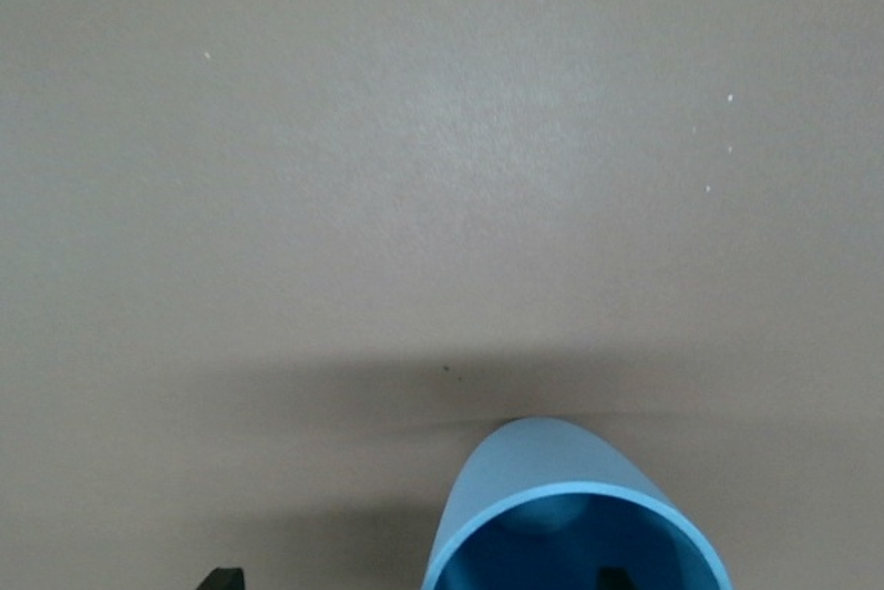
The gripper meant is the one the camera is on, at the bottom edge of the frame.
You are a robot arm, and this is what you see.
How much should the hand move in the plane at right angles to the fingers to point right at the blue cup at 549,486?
In the wrist camera view, aligning the jaws with the blue cup at 549,486 takes a move of 3.1 centimetres to the right and 3.4 centimetres up.

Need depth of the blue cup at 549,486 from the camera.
The blue cup at 549,486 appears at a camera distance of 13.7 centimetres.

